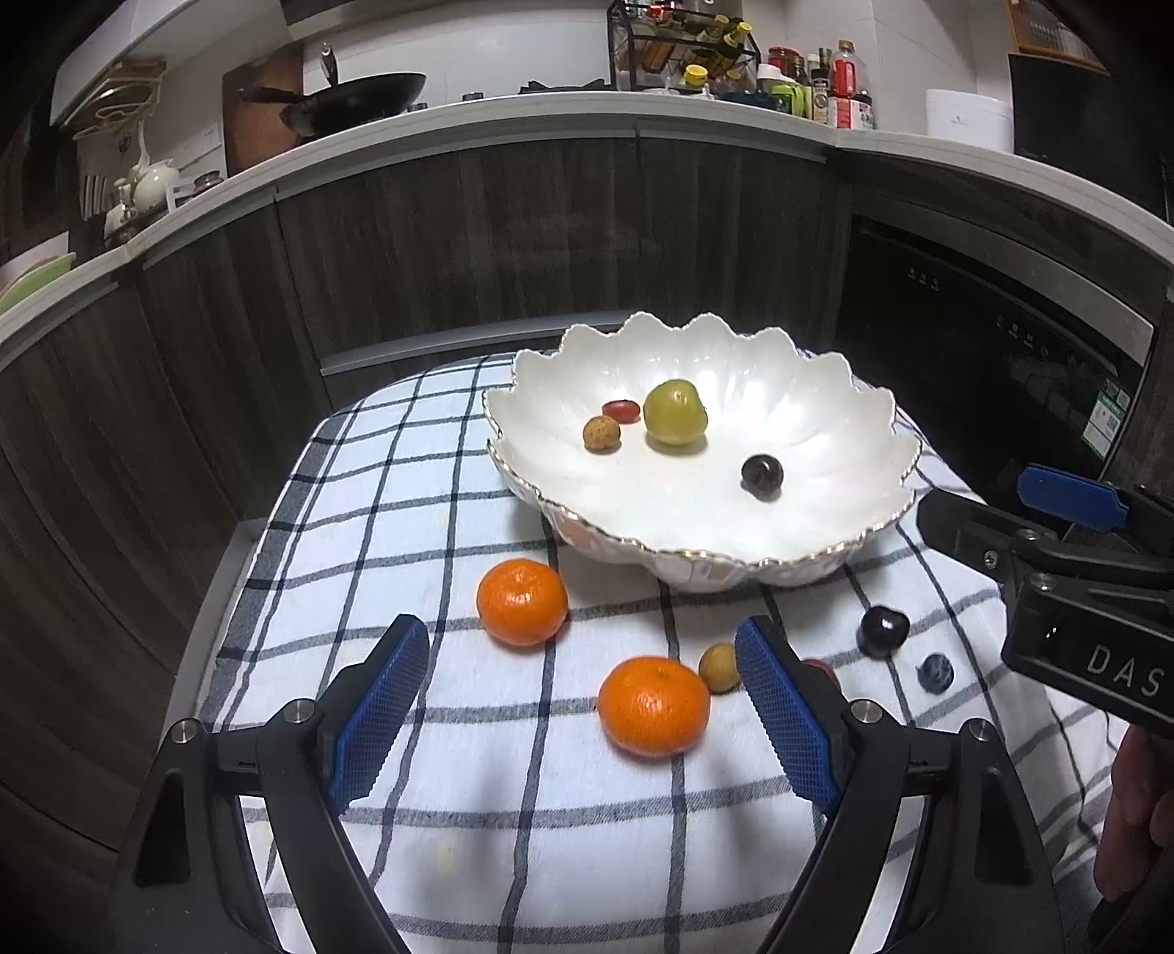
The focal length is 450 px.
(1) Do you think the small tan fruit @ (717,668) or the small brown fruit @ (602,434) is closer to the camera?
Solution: small tan fruit
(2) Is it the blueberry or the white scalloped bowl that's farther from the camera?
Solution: white scalloped bowl
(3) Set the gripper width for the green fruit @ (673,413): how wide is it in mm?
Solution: 44
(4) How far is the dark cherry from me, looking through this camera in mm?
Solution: 273
